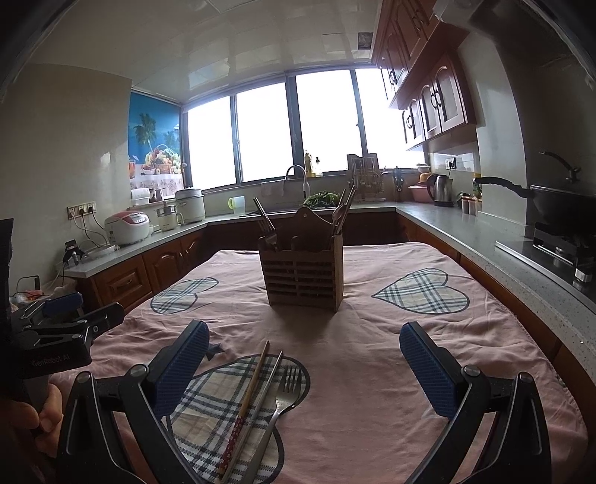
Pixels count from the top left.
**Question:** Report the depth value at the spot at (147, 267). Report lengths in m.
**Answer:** 1.101

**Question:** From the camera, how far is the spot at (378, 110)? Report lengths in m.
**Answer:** 1.890

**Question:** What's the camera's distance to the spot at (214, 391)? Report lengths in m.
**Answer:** 0.240

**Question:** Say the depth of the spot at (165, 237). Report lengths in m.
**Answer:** 1.285

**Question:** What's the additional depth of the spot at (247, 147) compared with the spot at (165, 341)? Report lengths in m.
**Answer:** 1.909

